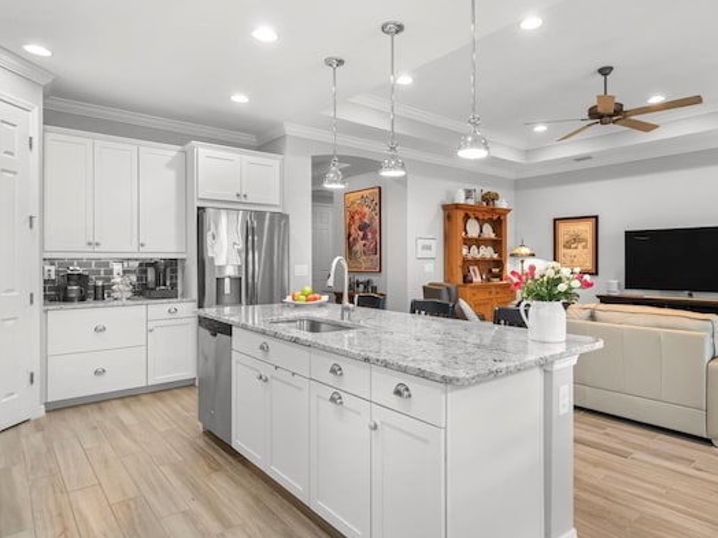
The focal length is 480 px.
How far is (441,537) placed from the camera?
1.60 metres

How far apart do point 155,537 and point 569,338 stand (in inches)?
83.2

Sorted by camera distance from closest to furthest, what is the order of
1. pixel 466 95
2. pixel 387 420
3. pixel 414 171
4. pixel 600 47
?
1. pixel 387 420
2. pixel 600 47
3. pixel 466 95
4. pixel 414 171

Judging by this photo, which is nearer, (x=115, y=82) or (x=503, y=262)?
(x=115, y=82)

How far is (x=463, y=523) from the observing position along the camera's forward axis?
1.64 m

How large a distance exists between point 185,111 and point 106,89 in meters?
0.76

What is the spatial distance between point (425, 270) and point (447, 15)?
163 inches

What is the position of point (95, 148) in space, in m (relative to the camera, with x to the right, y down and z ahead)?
(-2.36, -1.08, 4.40)

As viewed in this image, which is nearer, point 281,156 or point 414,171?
point 281,156

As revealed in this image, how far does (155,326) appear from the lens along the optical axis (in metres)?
4.62

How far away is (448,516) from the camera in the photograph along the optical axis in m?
1.60

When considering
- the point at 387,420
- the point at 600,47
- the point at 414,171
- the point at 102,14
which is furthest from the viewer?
the point at 414,171

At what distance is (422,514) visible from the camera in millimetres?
1663

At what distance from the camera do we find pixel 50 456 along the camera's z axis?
3195 mm

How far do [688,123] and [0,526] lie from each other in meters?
7.03

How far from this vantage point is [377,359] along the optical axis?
1.82 metres

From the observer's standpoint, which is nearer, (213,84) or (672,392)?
(672,392)

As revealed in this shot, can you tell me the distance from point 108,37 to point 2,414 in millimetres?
2802

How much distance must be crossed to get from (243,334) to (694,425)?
3045 millimetres

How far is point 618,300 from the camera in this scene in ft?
21.5

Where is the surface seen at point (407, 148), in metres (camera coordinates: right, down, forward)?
(0.65, -1.60, 6.28)

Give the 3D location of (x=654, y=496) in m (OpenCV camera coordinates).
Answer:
(1.57, 1.21, 2.49)

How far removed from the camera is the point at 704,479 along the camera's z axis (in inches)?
104
